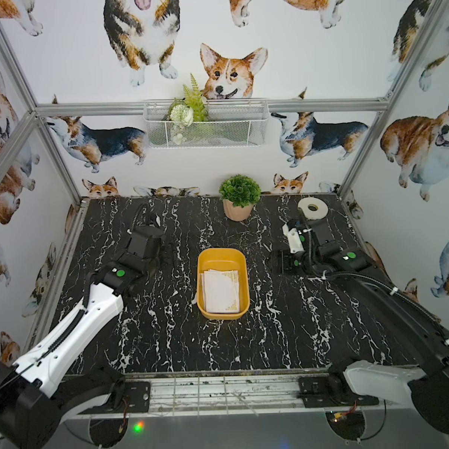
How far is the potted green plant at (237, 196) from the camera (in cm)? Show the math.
Actual size ≈ 18.1 cm
Edges: (225, 215), (249, 176)
Size in the image = √((249 - 225)² + (215 - 176)²) = 46 px
Focal length ≈ 280 px
Depth = focal length × actual size / size in the image = 280 × 18.1 / 46 = 110.2 cm
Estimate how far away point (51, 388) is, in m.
0.416
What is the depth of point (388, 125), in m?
0.981
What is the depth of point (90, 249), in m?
1.076
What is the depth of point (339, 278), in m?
0.548
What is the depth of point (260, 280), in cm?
97.7
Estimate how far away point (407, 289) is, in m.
0.915
